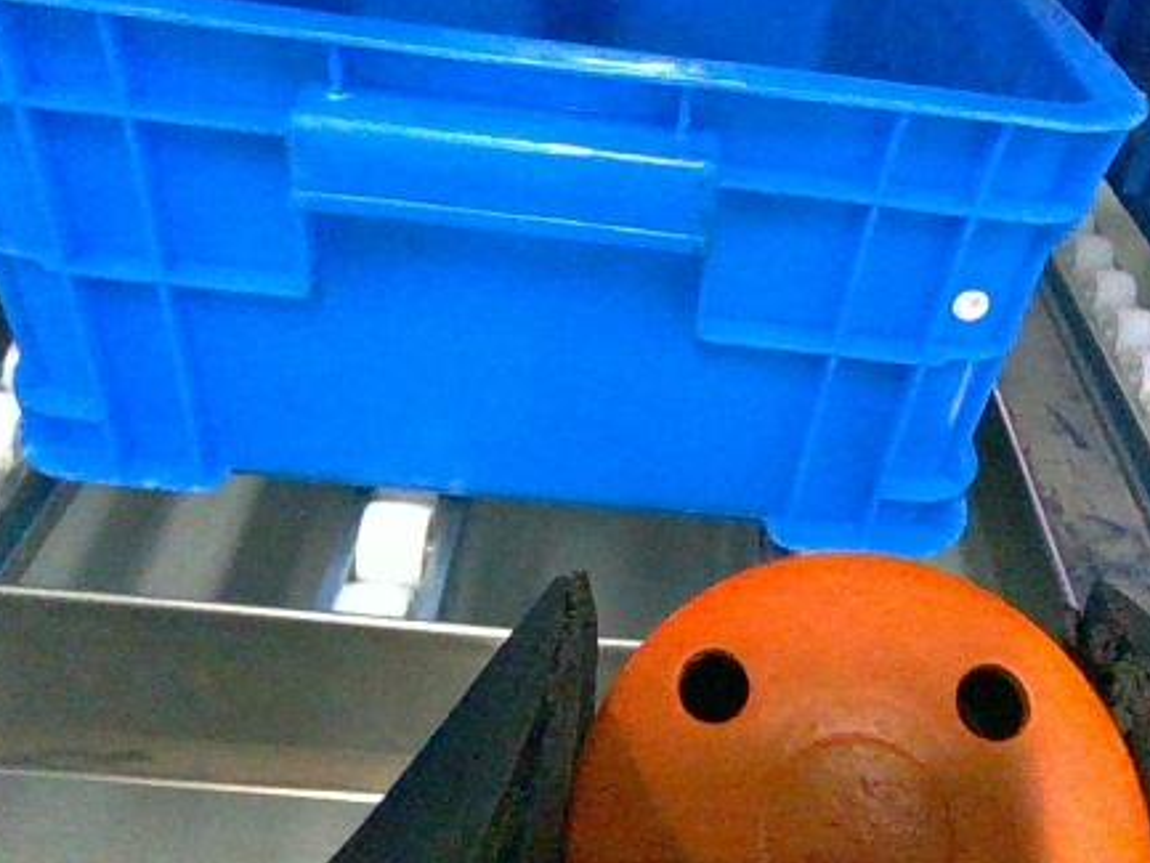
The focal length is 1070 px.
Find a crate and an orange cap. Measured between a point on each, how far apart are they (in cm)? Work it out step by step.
Crate: pixel (492, 123), depth ~ 25.8 cm
Orange cap: pixel (853, 779), depth ~ 7.3 cm
Gap across the image ~ 10.6 cm
Depth gap = 25.8 - 7.3 = 18.5 cm
Distance = sqrt(gap across the image**2 + depth gap**2) = sqrt(10.6**2 + 18.5**2) = 21.3 cm
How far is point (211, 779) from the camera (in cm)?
31.5
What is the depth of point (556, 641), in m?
0.09
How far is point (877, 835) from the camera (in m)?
0.07
